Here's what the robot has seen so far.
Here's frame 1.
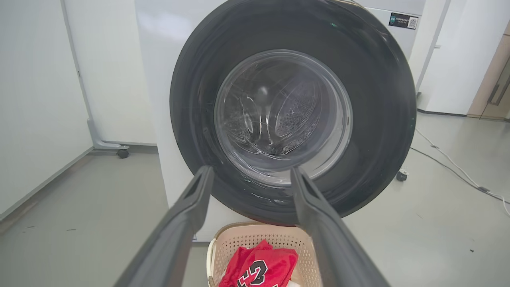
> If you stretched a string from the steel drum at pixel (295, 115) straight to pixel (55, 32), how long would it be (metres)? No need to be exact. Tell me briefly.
About 1.12 metres.
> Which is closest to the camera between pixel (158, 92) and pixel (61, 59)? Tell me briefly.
Pixel (158, 92), by the look of it.
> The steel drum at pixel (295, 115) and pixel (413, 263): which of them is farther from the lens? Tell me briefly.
Pixel (413, 263) sits farther back.
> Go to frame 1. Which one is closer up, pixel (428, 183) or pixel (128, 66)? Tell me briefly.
Pixel (128, 66) is in front.
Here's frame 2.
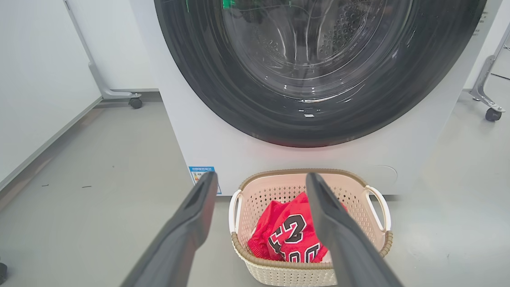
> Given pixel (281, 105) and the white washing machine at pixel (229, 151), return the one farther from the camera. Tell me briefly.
I think the white washing machine at pixel (229, 151).
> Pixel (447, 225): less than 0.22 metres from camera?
No
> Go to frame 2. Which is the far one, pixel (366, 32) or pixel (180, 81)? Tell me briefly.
It's pixel (180, 81).
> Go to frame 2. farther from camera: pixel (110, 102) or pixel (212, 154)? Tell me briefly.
Looks like pixel (110, 102).
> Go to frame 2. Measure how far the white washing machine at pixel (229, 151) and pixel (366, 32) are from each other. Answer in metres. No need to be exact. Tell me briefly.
Just about 0.38 metres.
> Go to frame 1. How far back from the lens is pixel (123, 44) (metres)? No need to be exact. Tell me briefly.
Estimated at 0.91 metres.
